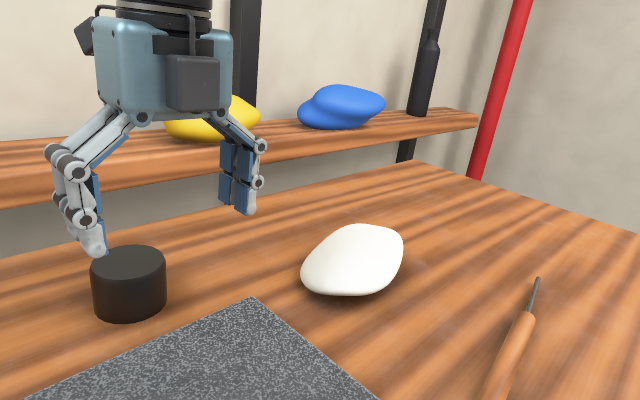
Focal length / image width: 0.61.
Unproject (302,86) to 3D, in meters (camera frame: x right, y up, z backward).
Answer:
(-0.055, 0.354, -1.246)

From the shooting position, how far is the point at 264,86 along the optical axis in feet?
3.746

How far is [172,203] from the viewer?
1061 millimetres

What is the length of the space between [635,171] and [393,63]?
130.4cm

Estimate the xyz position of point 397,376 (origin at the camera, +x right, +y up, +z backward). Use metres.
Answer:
(0.071, -0.162, -0.367)

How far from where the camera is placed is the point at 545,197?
85.34 inches

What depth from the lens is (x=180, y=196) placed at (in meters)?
1.071

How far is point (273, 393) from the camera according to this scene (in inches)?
12.61

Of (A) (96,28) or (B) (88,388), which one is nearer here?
(A) (96,28)

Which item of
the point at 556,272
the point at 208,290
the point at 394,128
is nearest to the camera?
the point at 208,290

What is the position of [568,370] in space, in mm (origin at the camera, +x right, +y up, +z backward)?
(249, -171, -401)

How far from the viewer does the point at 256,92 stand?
1069mm

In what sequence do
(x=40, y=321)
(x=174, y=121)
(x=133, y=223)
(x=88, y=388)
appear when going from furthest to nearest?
(x=133, y=223), (x=174, y=121), (x=40, y=321), (x=88, y=388)

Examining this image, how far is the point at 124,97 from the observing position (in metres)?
0.260

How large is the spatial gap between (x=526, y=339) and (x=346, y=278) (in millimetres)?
195

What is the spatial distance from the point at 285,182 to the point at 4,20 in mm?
819

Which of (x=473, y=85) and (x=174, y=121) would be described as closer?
(x=174, y=121)

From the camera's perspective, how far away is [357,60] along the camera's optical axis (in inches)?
54.55

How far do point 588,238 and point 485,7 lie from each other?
5.154 ft

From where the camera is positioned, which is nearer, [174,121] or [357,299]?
[357,299]

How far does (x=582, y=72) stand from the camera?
1.941 m

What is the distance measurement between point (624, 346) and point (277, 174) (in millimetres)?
1011

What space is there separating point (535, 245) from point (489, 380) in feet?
1.254
